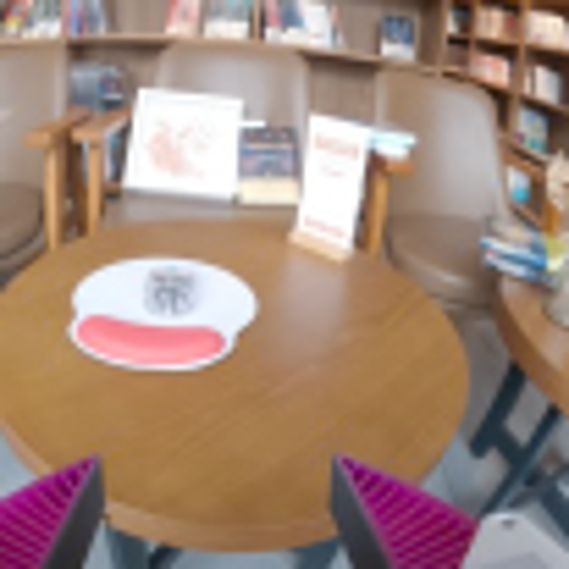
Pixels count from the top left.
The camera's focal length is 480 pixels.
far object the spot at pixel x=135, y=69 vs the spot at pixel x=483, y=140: spot at pixel x=135, y=69
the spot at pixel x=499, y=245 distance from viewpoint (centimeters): 84.4
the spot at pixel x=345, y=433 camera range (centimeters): 45.9
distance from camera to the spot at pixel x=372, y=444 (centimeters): 44.8
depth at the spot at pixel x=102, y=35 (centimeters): 194.8
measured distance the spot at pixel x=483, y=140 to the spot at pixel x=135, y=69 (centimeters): 176.1
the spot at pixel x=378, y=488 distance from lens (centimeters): 13.2
